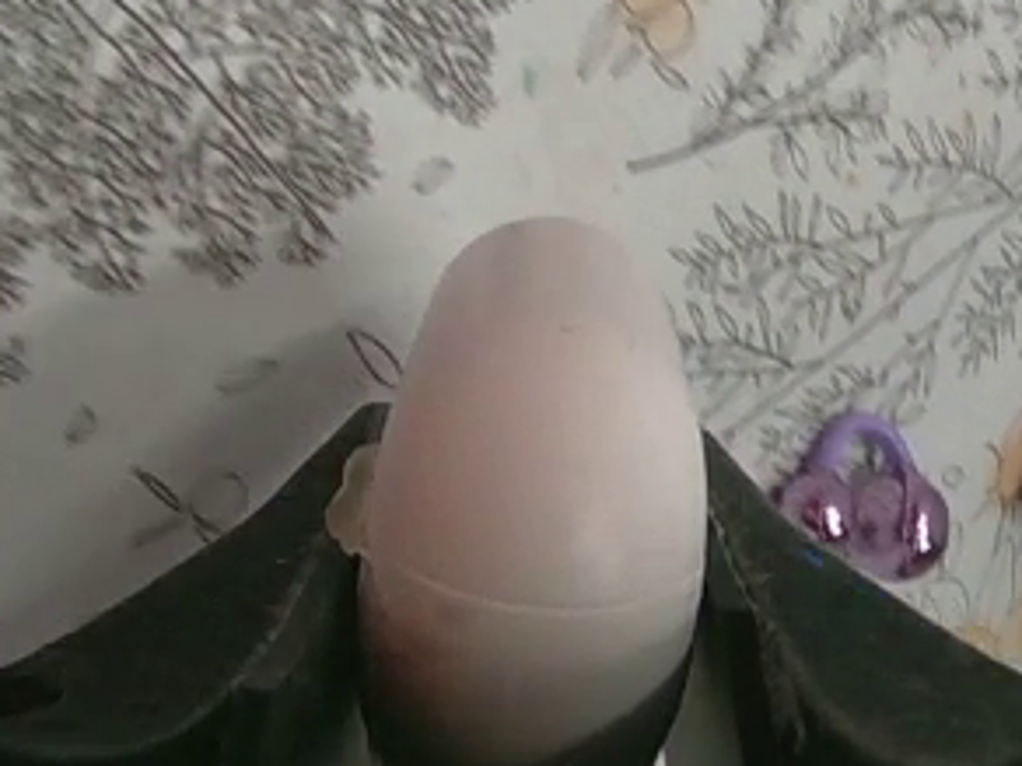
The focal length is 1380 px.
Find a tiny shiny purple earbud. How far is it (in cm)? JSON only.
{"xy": [869, 508], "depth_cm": 22.2}
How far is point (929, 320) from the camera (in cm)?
23.6
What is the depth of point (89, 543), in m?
0.151
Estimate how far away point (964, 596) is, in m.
0.260
